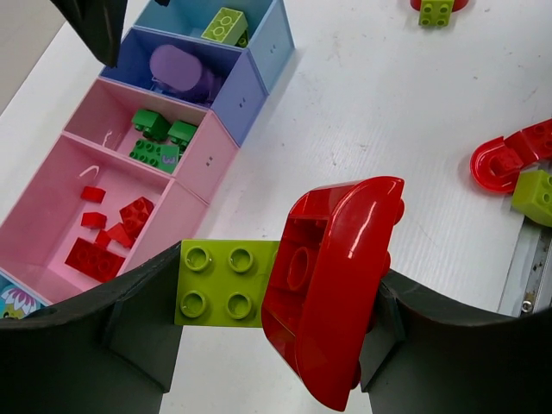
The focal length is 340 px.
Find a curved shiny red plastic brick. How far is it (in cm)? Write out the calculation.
Pixel: (332, 262)
Edges: (301, 377), (353, 182)
Span in pixels = √((353 − 301)² + (377 − 182)²) = 202 px
Physical span ≈ 5.1 cm
Depth = focal length × physical span ÷ span in pixels = 340 × 5.1 ÷ 202 = 8.6 cm
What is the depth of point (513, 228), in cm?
28.9
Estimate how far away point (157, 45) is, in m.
0.397
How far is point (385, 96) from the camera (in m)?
0.362
